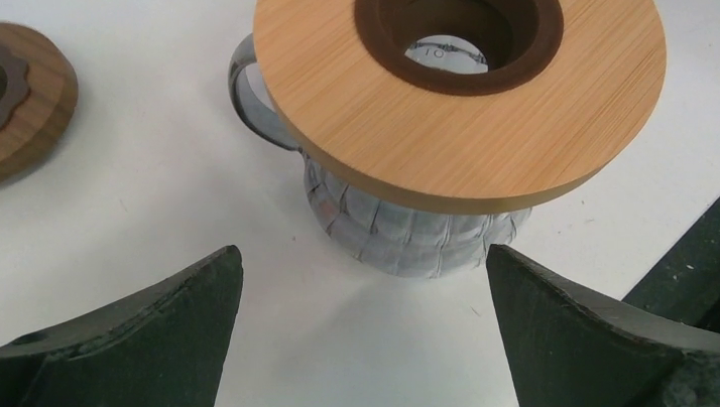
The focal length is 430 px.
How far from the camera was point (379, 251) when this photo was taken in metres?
0.178

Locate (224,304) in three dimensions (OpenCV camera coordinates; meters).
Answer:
(-0.041, 0.030, 0.131)

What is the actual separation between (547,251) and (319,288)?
0.111 meters

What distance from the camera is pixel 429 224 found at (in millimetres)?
155

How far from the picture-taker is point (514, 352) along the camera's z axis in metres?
0.123

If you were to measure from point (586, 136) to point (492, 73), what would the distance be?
0.097 ft

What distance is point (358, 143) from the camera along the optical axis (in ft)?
0.358

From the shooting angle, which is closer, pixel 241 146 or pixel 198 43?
pixel 241 146

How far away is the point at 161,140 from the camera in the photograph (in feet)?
0.776

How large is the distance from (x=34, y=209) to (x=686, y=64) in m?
0.372

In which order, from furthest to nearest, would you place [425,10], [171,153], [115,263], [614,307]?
1. [171,153]
2. [115,263]
3. [425,10]
4. [614,307]

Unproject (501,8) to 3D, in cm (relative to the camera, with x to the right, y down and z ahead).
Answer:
(4.5, -6.2, 13.6)

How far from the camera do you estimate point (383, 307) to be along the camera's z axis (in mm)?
198

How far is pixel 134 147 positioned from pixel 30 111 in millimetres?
48

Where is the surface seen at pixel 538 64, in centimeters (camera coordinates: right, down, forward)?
(4.9, -3.8, 11.8)

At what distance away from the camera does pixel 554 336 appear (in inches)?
3.80

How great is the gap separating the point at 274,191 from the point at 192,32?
0.125 metres

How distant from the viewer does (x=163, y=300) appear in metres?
0.096

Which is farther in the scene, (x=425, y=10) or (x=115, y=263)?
(x=115, y=263)

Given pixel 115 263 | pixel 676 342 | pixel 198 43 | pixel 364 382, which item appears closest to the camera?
pixel 676 342

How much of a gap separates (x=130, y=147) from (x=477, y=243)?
187mm

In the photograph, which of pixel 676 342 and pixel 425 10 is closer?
pixel 676 342

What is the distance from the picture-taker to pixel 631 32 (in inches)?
4.85
